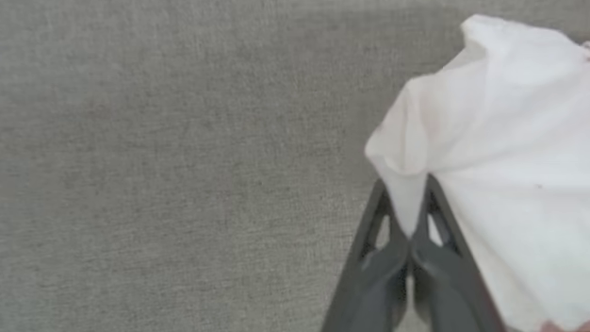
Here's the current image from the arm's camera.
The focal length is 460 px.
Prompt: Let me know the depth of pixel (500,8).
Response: 0.188 metres

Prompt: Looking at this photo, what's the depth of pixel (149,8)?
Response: 0.210 metres

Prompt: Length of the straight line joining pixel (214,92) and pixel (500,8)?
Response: 0.131 metres

